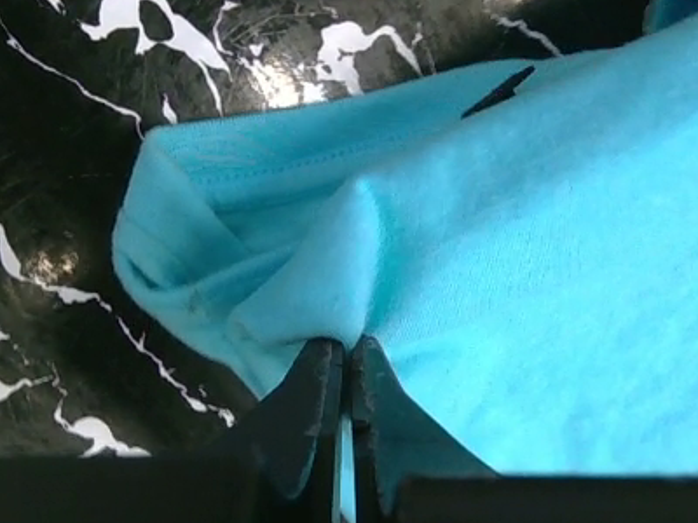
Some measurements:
Checking: how far is the spot at x=100, y=187 from my camera right now in centimetres? No need to be exact. Say it as you would aloud. sixteen centimetres
How far off is the spot at x=210, y=440 from the spot at x=100, y=187 in centimetres? No need to be exact. Say it as you would aloud. eight centimetres
Find the real distance, not the image one, between the spot at x=503, y=321 and the spot at x=198, y=483. Answer in centimetres. No need to be exact. Say it as you would aloud. fourteen centimetres
Which one is closer up, the spot at x=571, y=237 or the spot at x=210, y=440? the spot at x=571, y=237
The spot at x=503, y=321 — depth in centimetres? No need to be exact. Say it as you would aloud. seventeen centimetres
